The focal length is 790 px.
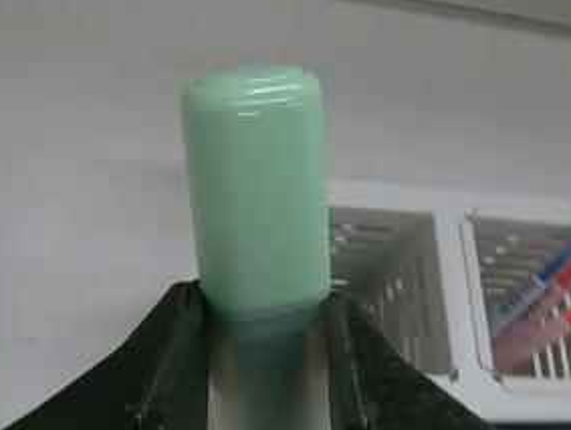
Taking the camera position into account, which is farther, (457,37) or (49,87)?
(457,37)

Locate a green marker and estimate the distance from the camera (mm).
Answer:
[257,176], 128 mm

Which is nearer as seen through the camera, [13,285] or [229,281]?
[229,281]

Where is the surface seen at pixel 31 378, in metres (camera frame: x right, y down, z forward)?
(-0.128, 0.082, 0.400)

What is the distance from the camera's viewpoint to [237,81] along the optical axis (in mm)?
127

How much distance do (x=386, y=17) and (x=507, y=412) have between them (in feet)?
1.154

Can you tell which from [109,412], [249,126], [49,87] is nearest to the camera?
[109,412]

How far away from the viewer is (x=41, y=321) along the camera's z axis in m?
0.414

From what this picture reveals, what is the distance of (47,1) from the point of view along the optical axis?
51.2 centimetres

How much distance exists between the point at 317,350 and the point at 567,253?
258mm

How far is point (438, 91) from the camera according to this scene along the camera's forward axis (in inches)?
22.04

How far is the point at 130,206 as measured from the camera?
45.8 cm

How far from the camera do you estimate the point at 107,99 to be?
48.8cm

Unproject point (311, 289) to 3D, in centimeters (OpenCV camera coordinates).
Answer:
(0.5, 1.3, 13.7)

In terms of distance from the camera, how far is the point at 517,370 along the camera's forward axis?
1.219ft

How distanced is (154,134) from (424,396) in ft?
1.350

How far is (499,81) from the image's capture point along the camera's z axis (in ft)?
1.902

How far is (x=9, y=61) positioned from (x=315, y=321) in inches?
15.81
